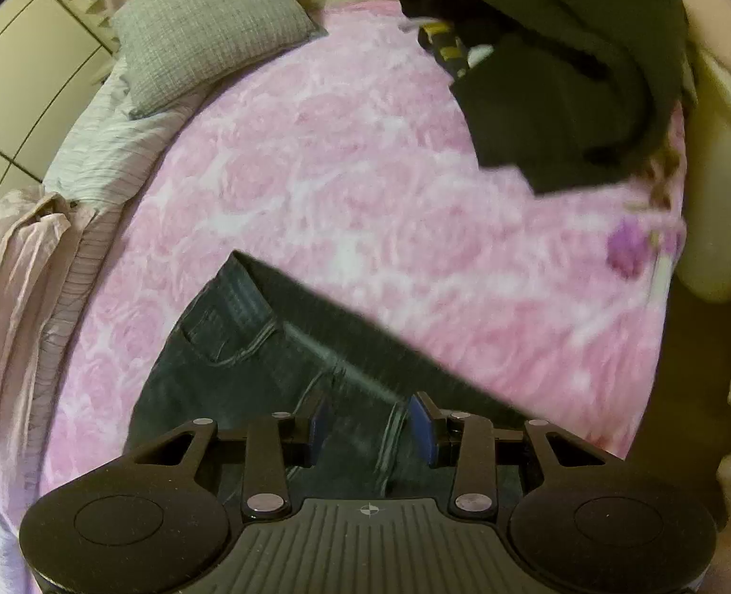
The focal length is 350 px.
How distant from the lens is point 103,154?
51.4 cm

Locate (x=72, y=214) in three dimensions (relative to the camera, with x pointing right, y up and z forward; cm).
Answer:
(-52.6, 16.1, 47.4)

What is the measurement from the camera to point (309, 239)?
39.1 centimetres

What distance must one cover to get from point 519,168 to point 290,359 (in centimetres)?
29.6

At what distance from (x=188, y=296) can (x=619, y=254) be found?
0.493 m

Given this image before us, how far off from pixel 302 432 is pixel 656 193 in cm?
37.6

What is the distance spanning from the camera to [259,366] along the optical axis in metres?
0.343

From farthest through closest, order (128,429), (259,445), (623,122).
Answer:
(128,429)
(623,122)
(259,445)

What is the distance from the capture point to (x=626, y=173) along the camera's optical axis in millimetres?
262

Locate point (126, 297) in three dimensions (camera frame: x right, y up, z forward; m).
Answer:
(-0.388, 0.006, 0.492)

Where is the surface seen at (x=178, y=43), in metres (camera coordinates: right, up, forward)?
(-0.353, 0.494, 0.486)

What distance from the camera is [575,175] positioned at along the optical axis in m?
0.294

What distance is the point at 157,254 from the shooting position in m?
0.496

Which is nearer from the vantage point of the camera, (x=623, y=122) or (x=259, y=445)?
(x=259, y=445)

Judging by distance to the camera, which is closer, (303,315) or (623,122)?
(623,122)

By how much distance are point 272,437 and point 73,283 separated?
658mm

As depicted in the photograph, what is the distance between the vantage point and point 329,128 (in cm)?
45.1

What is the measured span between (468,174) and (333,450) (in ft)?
0.969

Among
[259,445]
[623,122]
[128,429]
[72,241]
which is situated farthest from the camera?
[72,241]

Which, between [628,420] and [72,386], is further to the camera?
[72,386]

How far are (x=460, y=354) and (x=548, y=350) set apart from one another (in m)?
0.074

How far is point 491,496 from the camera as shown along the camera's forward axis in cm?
5.8

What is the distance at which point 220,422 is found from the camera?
33.5 cm
